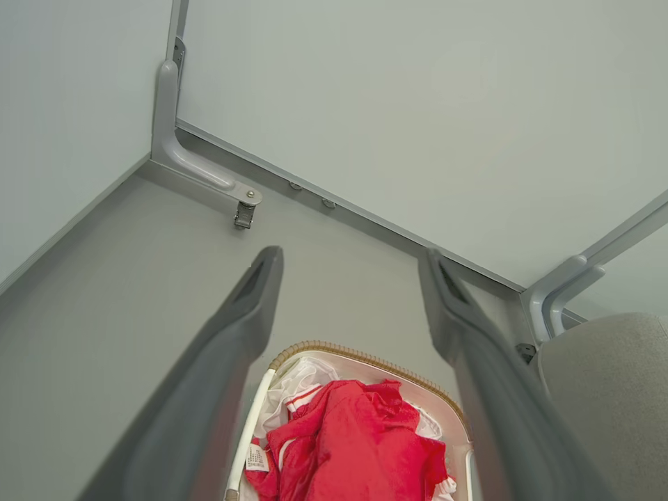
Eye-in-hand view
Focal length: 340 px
> How far is point (480, 219) away from point (385, 457)?
1. 0.874 metres
2. 2.317 metres
3. 1.423 metres
4. 0.537 metres
4
> Please verify whether the lens is less than 0.9 metres from point (74, 154).
1. No
2. Yes
2
> Looking at this photo, is point (480, 219) or point (25, 353) farther from where the picture was taken?
1. point (480, 219)
2. point (25, 353)
1
> what is distance of point (385, 457) to the camera
1. 0.891 metres
2. 0.406 metres
2
> How long would a straight line from point (74, 154) to point (419, 139) be?
1. 0.146 metres
2. 0.282 metres
3. 0.076 metres
4. 0.545 metres
4
